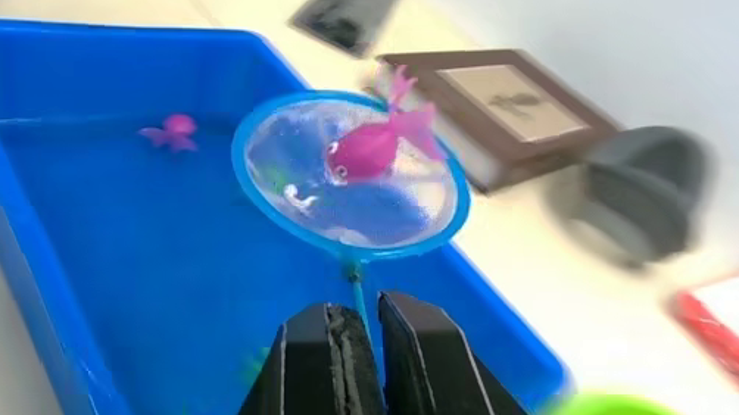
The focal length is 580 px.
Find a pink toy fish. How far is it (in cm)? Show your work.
Position in the image: (178, 125)
Opposite edges: (139, 132), (192, 132)
Apparent size = 192 - 139 = 53 px
True size: about 3.1 cm
Depth = focal length * true size / apparent size = 580 * 3.1 / 53 = 33.9 cm
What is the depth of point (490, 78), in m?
0.578
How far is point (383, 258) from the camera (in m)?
0.167
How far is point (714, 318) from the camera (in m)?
0.472
